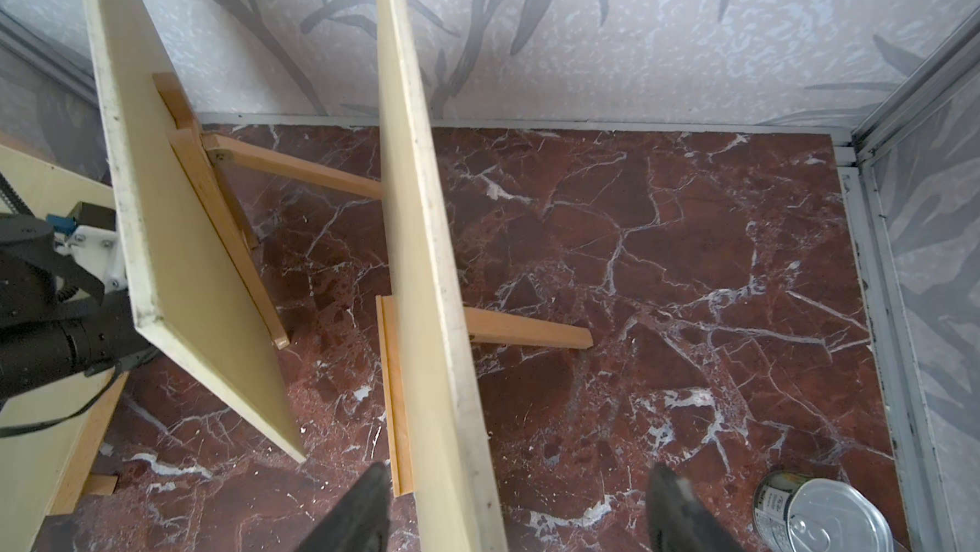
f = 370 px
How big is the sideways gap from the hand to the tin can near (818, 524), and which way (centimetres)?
24.8 centimetres right
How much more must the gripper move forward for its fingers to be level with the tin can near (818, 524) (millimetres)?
around 123 millimetres
